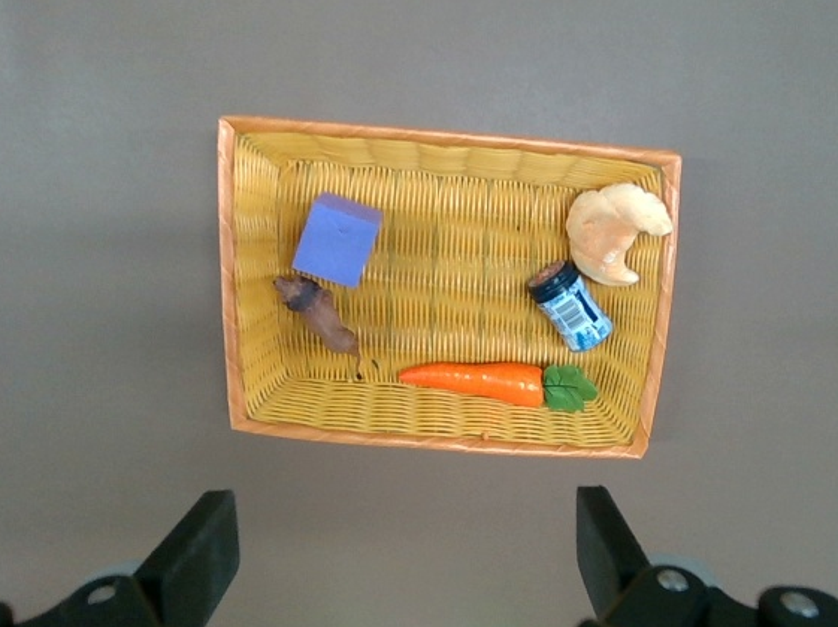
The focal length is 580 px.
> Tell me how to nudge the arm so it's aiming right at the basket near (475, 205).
0.042 meters to the right and 0.091 meters up.
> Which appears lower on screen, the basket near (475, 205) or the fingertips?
In the picture, the fingertips appear lower than the basket near (475, 205).
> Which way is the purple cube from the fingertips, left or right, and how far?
Around 0.077 meters to the left.
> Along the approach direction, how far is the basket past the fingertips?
Something like 0.401 meters.
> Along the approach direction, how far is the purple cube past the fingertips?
About 0.339 meters along the axis.
